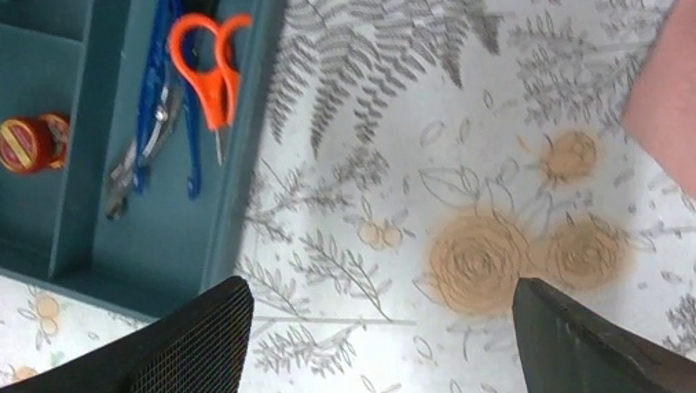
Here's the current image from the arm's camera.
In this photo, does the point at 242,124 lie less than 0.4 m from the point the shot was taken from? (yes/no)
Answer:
Yes.
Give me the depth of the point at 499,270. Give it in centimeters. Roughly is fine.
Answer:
24 cm.
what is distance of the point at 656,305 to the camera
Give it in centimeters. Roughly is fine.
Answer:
23 cm.
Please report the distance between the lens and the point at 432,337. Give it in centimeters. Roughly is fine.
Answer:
25 cm.
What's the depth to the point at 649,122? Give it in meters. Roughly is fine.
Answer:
0.22 m.
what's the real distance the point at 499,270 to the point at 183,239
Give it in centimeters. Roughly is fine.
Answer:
14 cm.
